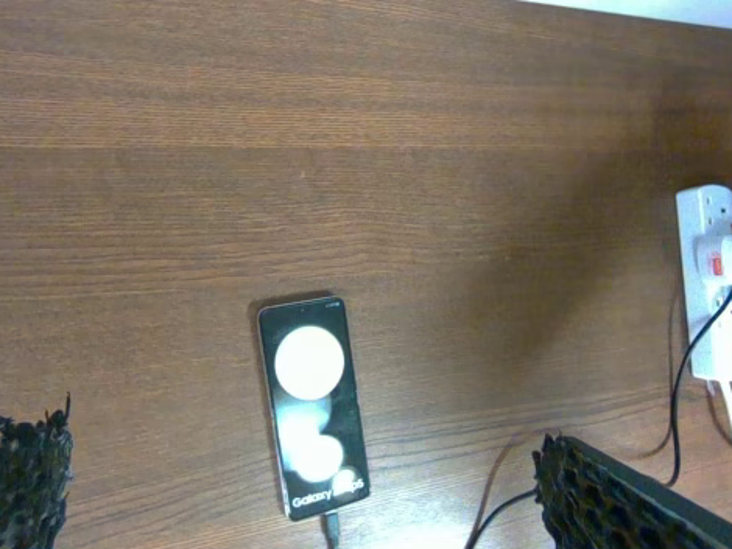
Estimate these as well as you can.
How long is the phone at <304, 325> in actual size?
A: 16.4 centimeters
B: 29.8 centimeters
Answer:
A
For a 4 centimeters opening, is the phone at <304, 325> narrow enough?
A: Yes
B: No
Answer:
B
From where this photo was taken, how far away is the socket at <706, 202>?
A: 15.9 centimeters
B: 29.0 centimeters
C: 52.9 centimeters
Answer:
C
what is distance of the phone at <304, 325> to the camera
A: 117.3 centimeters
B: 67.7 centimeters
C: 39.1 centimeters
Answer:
C
